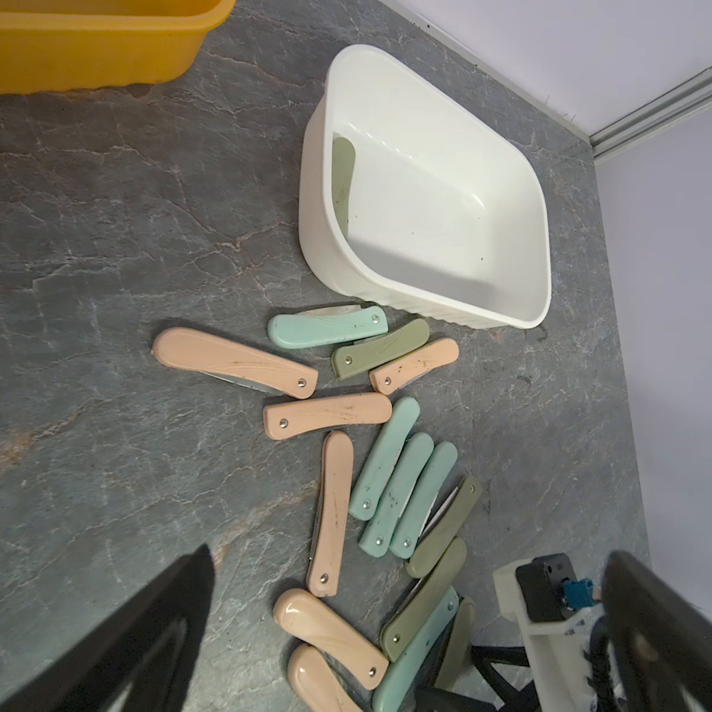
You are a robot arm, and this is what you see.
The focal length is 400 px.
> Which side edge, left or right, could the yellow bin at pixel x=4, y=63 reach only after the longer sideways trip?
Right
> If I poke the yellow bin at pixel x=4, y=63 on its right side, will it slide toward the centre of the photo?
No
